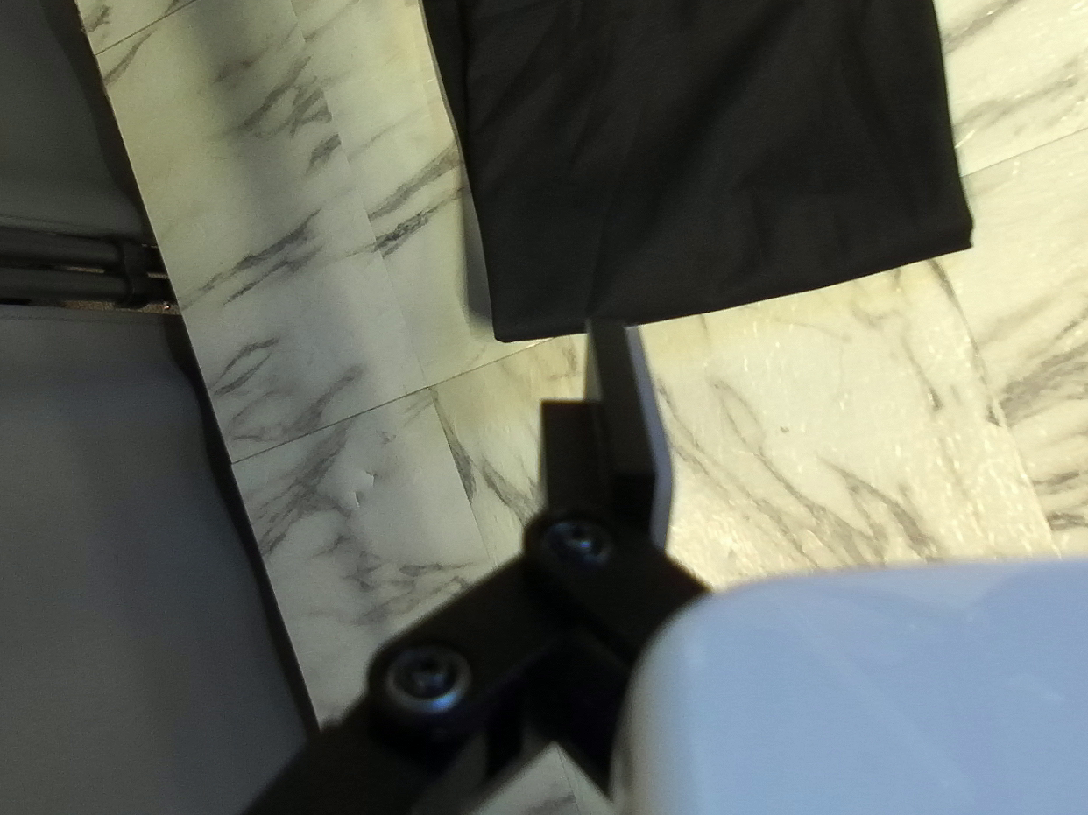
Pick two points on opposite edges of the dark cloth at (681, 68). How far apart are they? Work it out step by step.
True size ≈ 27.7 cm
Edge pixels: (451, 108), (936, 25)
Size in pixels = sqrt((936 - 451)^2 + (108 - 25)^2) = 492 px
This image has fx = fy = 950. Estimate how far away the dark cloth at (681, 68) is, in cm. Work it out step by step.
Distance = focal length * true size / size in pixels = 950 * 27.7 / 492 = 53.5 cm
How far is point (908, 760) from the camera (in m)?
0.063
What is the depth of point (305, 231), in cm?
63.2
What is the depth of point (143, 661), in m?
0.541
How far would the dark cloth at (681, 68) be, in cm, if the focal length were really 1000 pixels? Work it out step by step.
Distance = focal length * true size / size in pixels = 1000 * 27.7 / 492 = 56.3 cm
